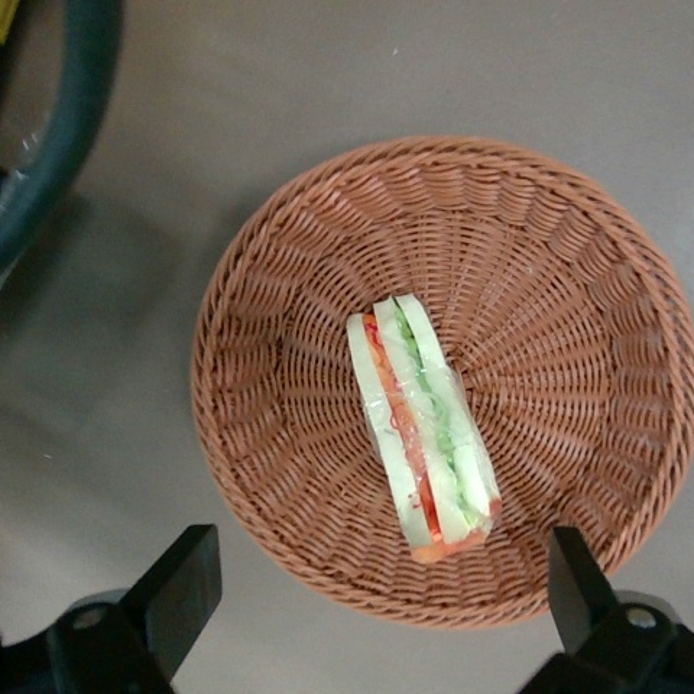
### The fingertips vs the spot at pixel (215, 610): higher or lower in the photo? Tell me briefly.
In the photo, the fingertips appear higher than the spot at pixel (215, 610).

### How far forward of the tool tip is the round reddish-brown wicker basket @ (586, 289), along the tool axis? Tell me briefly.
Approximately 19.3 centimetres.

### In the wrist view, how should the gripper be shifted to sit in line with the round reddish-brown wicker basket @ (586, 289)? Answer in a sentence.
Shift it 10.9 centimetres right and 6.1 centimetres up.

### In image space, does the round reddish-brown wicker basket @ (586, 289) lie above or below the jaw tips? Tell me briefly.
The round reddish-brown wicker basket @ (586, 289) appears above the jaw tips in the picture.

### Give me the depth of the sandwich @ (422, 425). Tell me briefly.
28.2 centimetres.

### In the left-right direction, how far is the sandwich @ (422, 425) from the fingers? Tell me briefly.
0.9 centimetres right to line up with the sandwich @ (422, 425).

